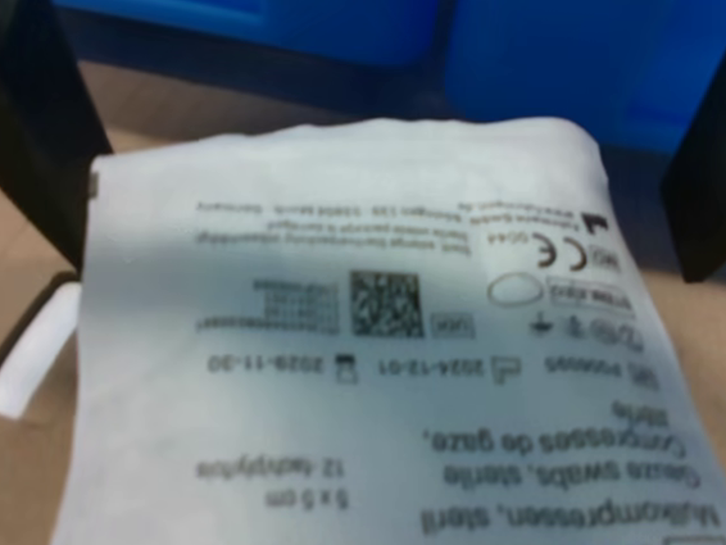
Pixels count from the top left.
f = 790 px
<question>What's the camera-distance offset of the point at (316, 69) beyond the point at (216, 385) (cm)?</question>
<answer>8.7</answer>
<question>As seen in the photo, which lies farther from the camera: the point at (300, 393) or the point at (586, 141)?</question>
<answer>point at (586, 141)</answer>
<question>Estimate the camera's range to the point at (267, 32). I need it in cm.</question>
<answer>14.6</answer>
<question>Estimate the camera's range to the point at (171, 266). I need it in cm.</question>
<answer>9.0</answer>
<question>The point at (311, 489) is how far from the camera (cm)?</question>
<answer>7.9</answer>
